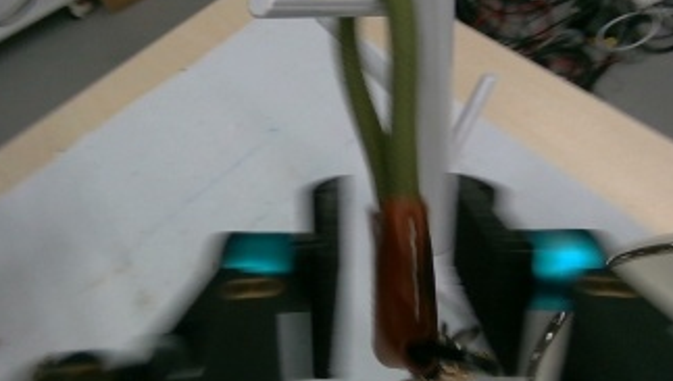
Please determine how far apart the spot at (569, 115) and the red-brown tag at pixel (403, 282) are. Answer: 29 cm.
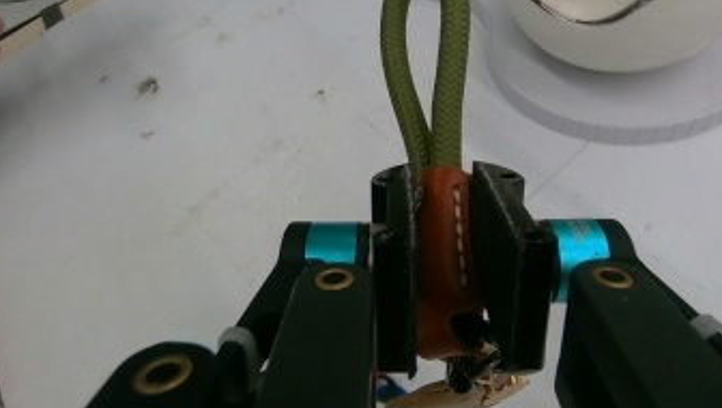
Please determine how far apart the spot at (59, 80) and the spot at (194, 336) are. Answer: 30 cm.
